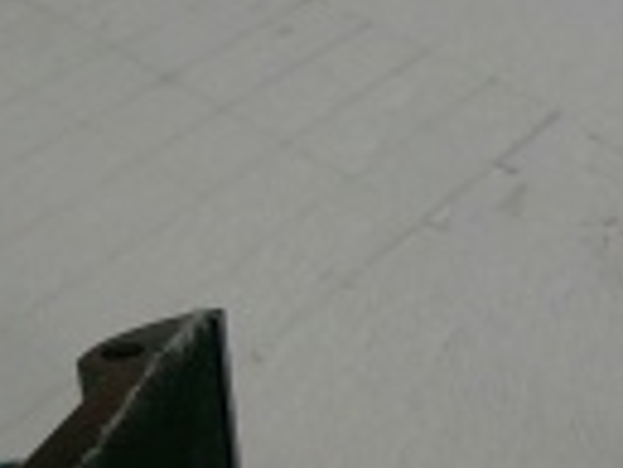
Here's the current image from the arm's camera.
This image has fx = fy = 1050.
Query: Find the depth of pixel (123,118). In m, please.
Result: In camera coordinates, pixel (123,118) has a depth of 0.248 meters.
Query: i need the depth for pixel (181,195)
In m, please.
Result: The range from the camera to pixel (181,195) is 0.226 meters.
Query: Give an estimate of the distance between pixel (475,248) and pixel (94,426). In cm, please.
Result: Measured point to point, pixel (475,248) and pixel (94,426) are 13.6 centimeters apart.
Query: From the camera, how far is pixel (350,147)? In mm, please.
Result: The distance from the camera to pixel (350,147) is 234 millimeters.
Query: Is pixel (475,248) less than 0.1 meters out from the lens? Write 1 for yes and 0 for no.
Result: 0
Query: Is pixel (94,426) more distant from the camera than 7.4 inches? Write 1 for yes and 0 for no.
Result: 0
